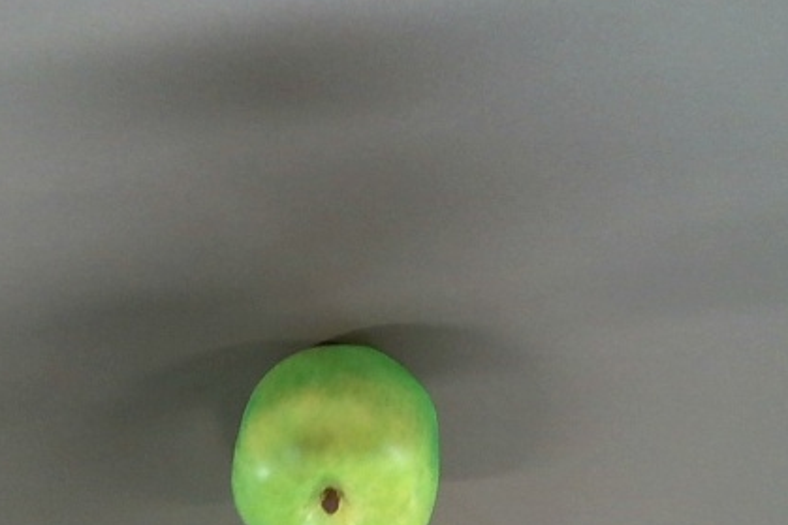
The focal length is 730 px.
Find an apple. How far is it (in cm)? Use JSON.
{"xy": [335, 456], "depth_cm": 25.1}
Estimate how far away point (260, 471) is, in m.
0.256
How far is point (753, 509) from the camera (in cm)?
32.8
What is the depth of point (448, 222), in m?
0.270
